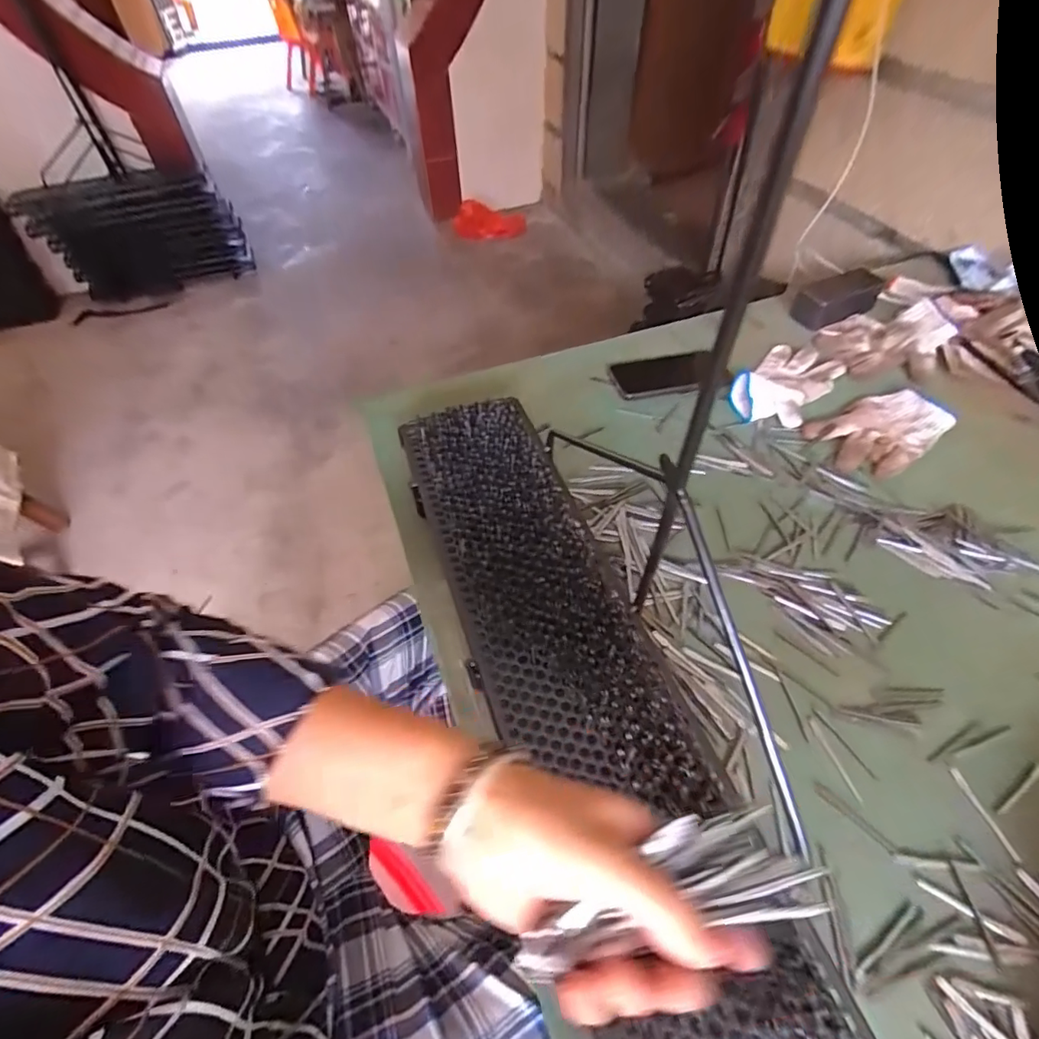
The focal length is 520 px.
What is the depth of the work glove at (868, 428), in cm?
65.9
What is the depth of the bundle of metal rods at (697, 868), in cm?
22.7
